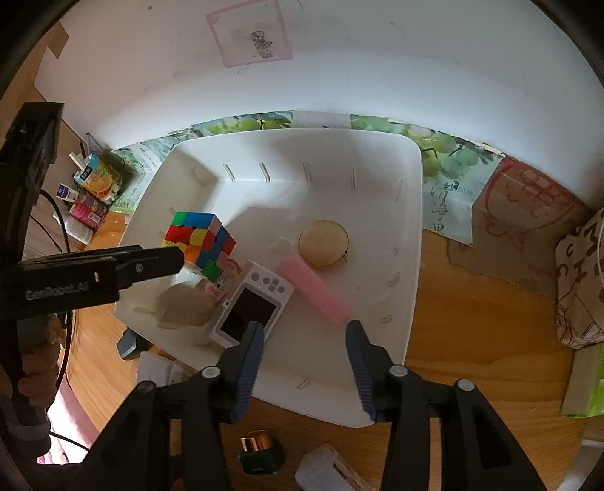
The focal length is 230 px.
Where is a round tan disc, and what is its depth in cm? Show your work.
Location: (324, 243)
Endpoints: (300, 256), (346, 231)
Apparent size = sqrt((346 - 300)**2 + (256 - 231)**2) = 52 px
Actual size ~ 5.4 cm
Distance from the camera = focal length * actual size / apparent size = 230 * 5.4 / 52 = 23.9 cm
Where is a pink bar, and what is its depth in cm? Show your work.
Location: (313, 289)
Endpoints: (306, 297), (323, 281)
Apparent size = sqrt((323 - 306)**2 + (297 - 281)**2) = 23 px
Actual size ~ 2.2 cm
Distance from the camera = focal length * actual size / apparent size = 230 * 2.2 / 23 = 22.0 cm
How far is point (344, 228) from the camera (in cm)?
25.6
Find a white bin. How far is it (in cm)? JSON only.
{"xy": [411, 241], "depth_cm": 15.6}
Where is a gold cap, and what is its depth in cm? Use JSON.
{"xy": [251, 443], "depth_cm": 16.7}
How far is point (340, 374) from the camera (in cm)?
20.5
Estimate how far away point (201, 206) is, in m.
0.317
